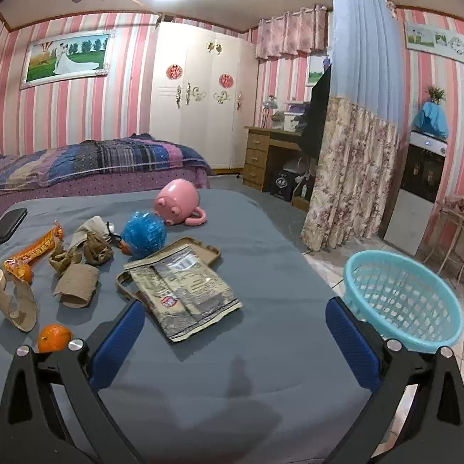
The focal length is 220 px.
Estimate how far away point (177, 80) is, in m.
2.16
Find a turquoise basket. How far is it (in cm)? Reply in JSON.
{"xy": [392, 292], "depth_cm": 37.4}
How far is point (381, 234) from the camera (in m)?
1.70
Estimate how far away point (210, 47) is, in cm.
212.2
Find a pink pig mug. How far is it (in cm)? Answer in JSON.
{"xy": [176, 203], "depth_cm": 38.5}
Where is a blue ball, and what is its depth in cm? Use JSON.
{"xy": [144, 234], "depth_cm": 27.6}
